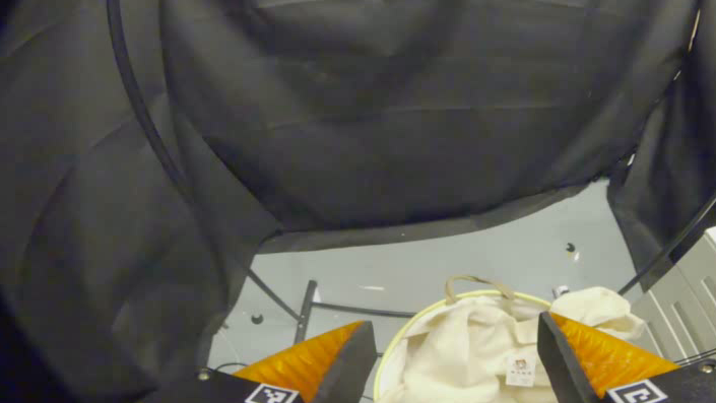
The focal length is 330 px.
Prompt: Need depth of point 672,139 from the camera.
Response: 32.8 in

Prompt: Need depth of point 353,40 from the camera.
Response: 29.2 in

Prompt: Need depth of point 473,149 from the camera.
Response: 39.3 in

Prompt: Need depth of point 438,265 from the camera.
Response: 42.0 in

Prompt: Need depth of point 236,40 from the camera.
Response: 28.5 in

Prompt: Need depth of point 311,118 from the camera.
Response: 35.3 in

